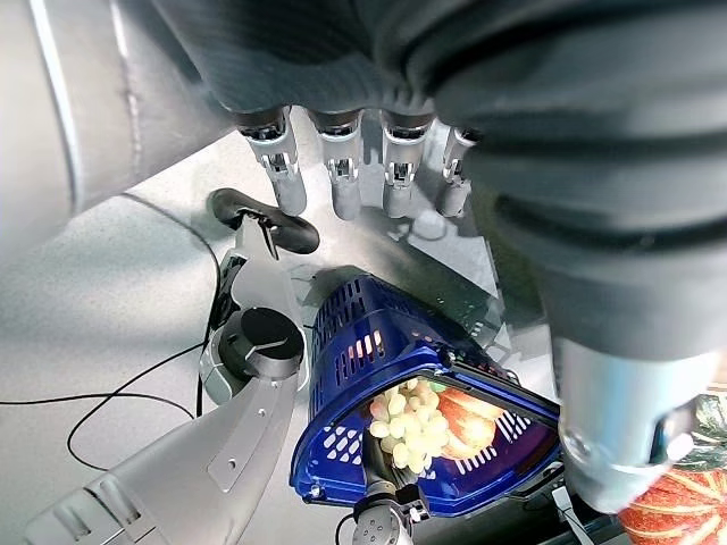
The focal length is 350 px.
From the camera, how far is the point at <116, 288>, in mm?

733 mm.

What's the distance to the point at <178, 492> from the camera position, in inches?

I'd estimate 8.7 in.

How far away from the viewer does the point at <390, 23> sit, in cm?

Looks like 6.2 cm.

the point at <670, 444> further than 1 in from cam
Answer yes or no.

yes

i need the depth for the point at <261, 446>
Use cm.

About 28.8 cm.

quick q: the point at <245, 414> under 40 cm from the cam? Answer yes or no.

yes

